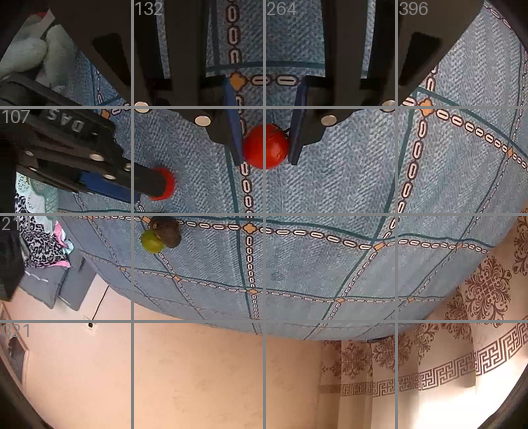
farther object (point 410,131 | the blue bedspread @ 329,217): The blue bedspread @ 329,217.
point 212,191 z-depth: 16.8 cm.
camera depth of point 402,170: 12.3 cm.
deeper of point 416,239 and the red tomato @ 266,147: Point 416,239.
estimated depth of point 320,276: 22.3 cm.
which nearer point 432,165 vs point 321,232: Point 432,165.
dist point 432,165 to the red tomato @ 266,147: 12.7 cm.
